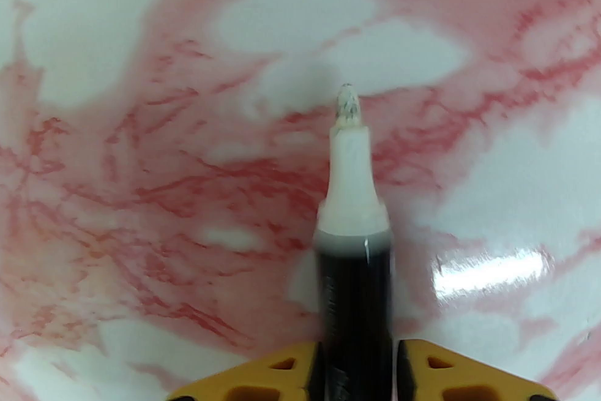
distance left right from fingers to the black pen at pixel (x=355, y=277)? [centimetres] About 0.4 centimetres to the right.
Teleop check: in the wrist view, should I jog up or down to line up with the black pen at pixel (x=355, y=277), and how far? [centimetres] 3.0 centimetres up in the wrist view.
